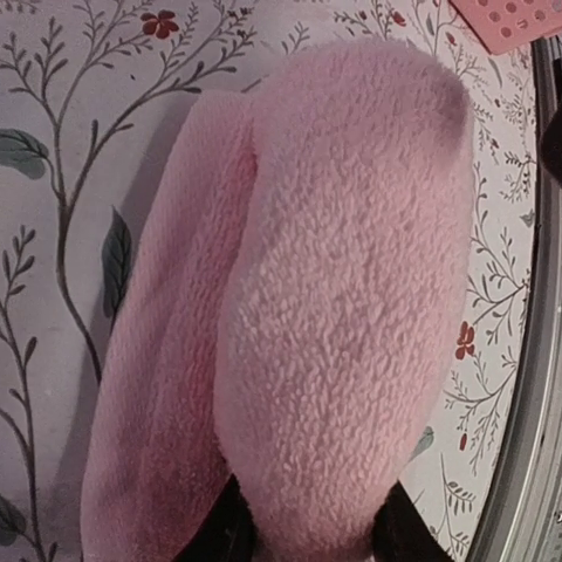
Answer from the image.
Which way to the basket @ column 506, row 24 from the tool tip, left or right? right
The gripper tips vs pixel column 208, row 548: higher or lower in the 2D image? higher
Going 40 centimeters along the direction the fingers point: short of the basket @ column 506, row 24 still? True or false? false
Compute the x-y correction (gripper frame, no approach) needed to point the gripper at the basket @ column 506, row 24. right by 0.143 meters, then up by 0.156 meters
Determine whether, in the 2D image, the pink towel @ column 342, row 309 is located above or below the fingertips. above
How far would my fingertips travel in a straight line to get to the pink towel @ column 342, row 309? 0.051 meters
